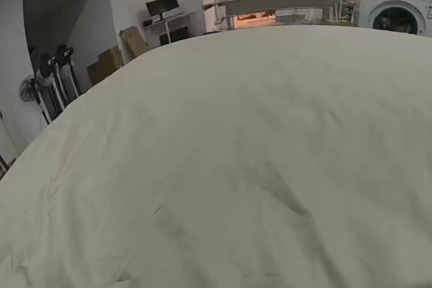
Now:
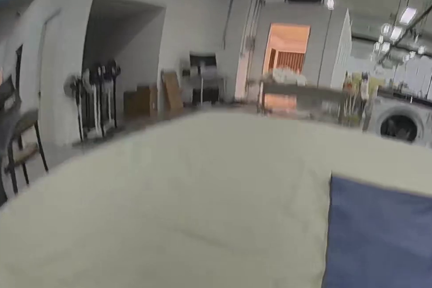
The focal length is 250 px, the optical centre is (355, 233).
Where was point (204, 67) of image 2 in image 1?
[165, 11]
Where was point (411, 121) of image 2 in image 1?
[408, 14]
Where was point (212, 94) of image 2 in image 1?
[180, 34]
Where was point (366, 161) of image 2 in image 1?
[349, 56]
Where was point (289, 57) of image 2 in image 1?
out of view
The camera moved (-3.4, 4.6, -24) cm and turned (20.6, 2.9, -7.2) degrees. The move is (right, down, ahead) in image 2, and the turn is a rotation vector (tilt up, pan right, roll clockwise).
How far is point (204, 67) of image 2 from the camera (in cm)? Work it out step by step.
Match in image 1: (165, 11)
Lens distortion: too large to triangulate
Estimated depth ≈ 412.9 cm
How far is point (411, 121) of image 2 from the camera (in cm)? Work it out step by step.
Match in image 1: (408, 14)
Lens distortion: too large to triangulate
Estimated depth ≈ 213.7 cm
